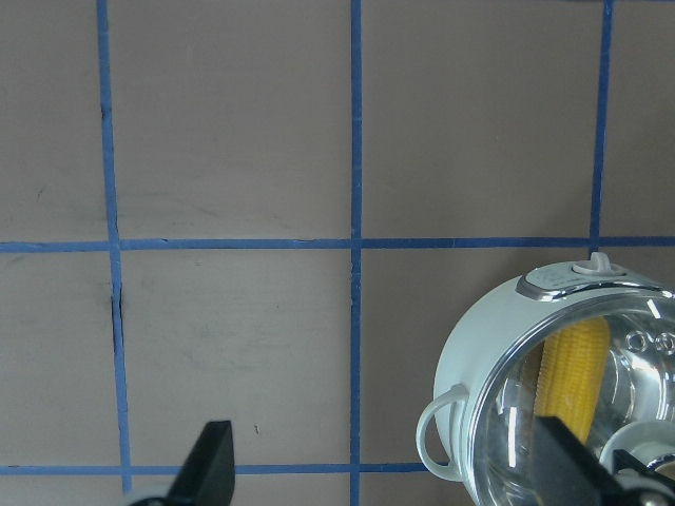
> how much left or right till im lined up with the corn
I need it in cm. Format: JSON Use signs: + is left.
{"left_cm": -18.3}
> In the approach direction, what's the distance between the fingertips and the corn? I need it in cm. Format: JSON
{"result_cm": 24.2}
